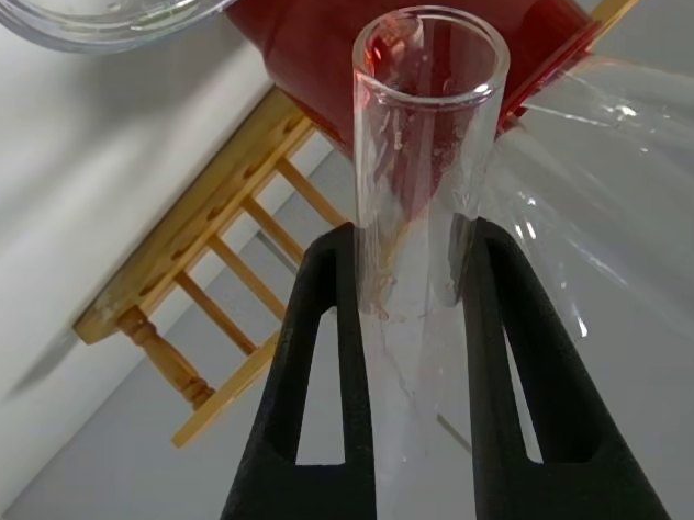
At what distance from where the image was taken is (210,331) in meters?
0.599

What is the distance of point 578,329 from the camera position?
1.718 ft

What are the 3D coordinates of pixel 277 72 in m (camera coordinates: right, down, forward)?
(-0.021, -0.056, 0.215)

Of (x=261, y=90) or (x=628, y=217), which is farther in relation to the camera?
(x=628, y=217)

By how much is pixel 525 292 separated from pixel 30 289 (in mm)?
228

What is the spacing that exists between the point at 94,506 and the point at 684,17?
0.633 meters

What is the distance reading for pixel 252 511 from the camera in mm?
87

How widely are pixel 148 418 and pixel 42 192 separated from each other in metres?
0.438

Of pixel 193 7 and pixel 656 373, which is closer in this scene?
pixel 193 7

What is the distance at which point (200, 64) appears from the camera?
245mm

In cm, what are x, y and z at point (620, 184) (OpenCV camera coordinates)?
(19.2, -5.3, 50.0)

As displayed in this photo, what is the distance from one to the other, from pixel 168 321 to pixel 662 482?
0.403 m

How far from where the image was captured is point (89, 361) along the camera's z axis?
1.535 ft

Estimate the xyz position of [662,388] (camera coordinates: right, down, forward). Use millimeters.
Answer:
(230, 94, 515)

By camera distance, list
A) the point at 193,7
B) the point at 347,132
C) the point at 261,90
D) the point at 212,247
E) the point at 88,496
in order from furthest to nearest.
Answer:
the point at 88,496, the point at 212,247, the point at 261,90, the point at 347,132, the point at 193,7

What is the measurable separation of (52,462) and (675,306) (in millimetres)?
559

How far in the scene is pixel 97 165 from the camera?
0.244m

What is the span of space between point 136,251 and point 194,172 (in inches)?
2.19

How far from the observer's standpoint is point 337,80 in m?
0.196

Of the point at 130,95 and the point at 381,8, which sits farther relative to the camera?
the point at 130,95

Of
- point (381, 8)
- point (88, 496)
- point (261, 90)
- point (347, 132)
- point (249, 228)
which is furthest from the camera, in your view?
point (88, 496)

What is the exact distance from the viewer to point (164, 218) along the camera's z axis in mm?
350

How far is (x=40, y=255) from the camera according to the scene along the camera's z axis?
0.267 m
